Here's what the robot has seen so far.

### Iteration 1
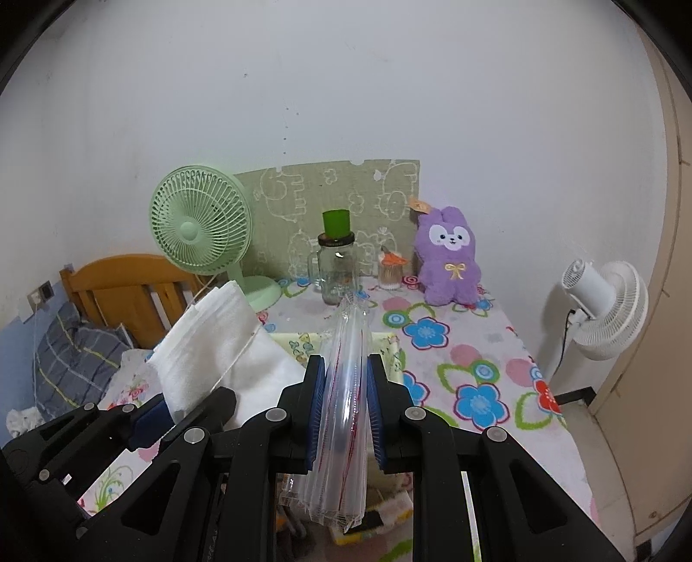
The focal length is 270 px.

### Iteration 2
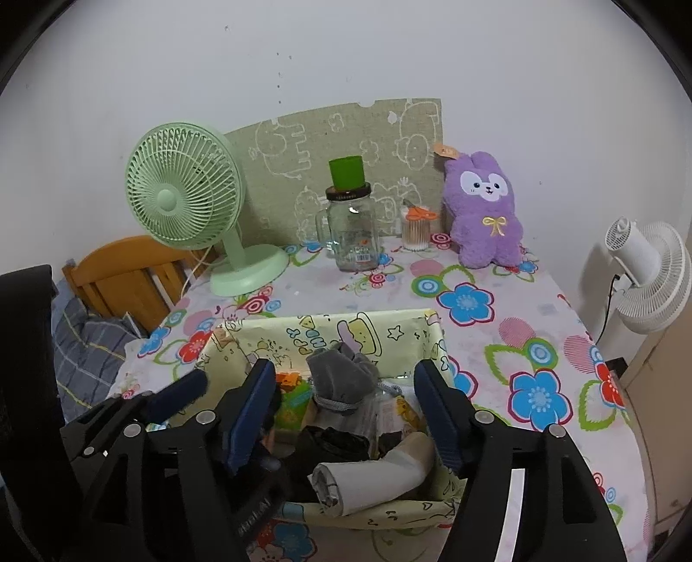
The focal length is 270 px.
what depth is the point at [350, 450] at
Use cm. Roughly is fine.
The depth is 14 centimetres.
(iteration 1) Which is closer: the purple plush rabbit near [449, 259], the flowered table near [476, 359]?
The flowered table is nearer the lens.
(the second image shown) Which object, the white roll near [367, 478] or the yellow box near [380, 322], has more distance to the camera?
I think the yellow box.
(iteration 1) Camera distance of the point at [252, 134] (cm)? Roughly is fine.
Looks like 51 centimetres.
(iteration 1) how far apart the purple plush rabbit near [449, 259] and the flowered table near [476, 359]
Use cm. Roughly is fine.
Somewhere around 21 centimetres.
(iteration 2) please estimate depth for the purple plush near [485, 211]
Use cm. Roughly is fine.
That's 37 centimetres.
